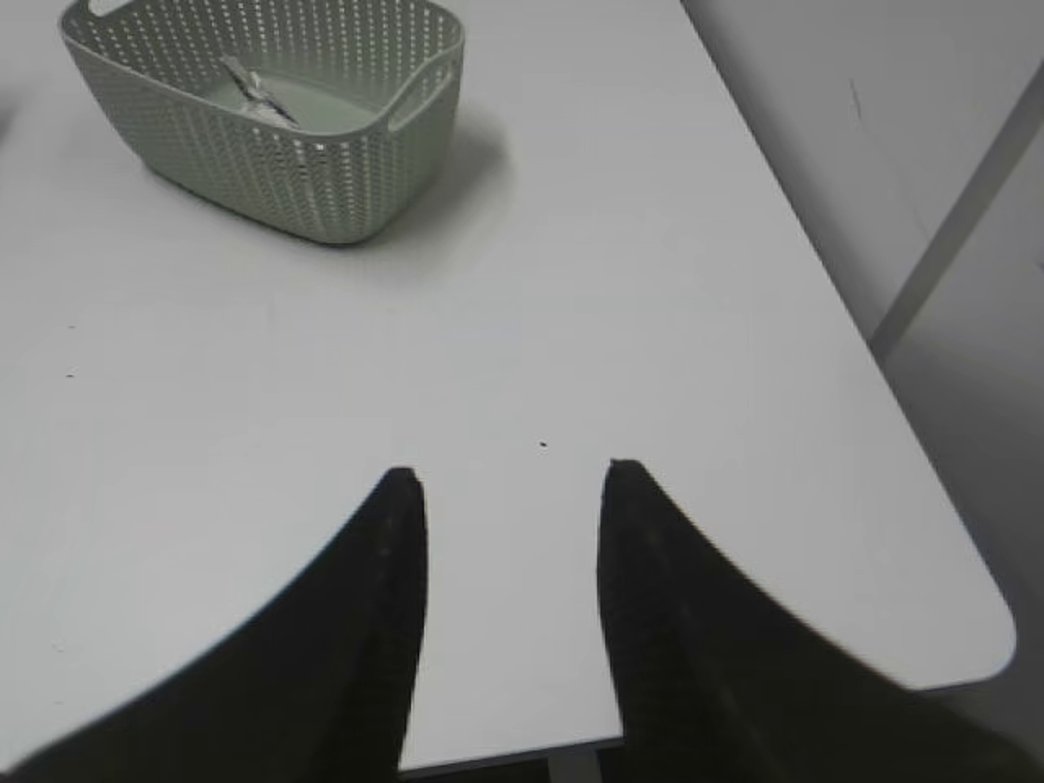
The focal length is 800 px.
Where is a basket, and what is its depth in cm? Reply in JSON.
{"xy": [364, 69], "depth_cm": 53.3}
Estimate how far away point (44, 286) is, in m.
0.44
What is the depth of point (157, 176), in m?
0.50
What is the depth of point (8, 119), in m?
0.53
